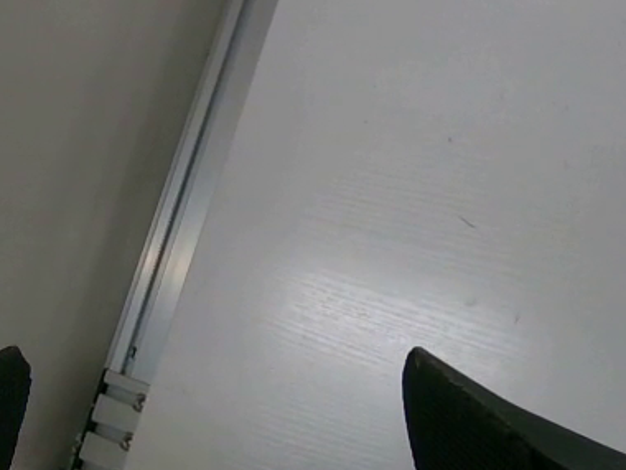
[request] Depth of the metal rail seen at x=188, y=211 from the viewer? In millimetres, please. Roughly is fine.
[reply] 480 millimeters.
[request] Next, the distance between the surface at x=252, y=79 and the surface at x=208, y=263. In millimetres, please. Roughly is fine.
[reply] 141 millimeters.
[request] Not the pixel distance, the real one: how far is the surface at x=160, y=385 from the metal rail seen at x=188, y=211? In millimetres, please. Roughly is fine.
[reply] 129 millimeters.
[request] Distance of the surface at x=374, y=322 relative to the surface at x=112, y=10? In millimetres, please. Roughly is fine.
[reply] 258 millimeters.
